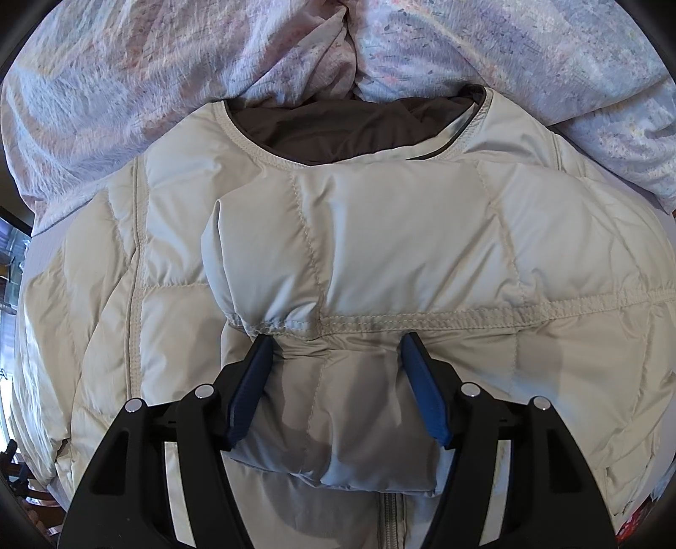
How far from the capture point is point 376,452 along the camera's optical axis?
0.294 ft

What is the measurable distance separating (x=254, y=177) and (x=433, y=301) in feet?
0.39

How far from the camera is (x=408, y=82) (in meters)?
0.14

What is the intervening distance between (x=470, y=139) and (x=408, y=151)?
45mm

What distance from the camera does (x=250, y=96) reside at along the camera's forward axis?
154 mm

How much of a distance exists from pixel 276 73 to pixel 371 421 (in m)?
0.22

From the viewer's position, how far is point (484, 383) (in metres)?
0.10

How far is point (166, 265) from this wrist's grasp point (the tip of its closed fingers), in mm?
110

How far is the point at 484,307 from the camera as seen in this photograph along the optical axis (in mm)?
107

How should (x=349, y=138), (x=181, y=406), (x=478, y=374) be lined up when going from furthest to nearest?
(x=349, y=138) > (x=478, y=374) > (x=181, y=406)

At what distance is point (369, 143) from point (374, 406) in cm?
14.6

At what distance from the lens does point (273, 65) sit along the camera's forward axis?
0.14m

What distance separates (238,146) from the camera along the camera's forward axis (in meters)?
0.14

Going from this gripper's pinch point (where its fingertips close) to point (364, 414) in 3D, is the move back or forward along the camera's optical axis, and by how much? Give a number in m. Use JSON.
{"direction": "back", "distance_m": 0.032}

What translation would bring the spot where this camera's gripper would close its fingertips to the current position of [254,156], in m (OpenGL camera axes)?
(-0.053, 0.110, -0.015)

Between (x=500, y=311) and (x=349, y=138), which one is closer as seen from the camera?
(x=500, y=311)

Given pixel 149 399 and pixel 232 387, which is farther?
pixel 149 399

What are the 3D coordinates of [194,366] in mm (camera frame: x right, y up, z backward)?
(-71, -45, -109)

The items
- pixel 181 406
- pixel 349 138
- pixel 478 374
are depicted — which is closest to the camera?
pixel 181 406

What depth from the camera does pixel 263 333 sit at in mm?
113

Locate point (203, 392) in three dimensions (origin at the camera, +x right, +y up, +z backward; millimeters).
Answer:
(-43, -38, -70)

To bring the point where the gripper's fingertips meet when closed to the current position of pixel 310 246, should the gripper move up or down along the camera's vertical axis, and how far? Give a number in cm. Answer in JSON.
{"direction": "up", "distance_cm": 4.8}

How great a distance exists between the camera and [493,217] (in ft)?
0.36

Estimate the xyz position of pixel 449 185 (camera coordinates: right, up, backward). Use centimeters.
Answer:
(5.4, 4.3, -11.3)

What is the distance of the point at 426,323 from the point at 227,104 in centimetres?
20.3

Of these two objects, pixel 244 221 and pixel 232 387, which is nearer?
pixel 232 387

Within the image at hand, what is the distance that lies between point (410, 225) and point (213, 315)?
102 millimetres
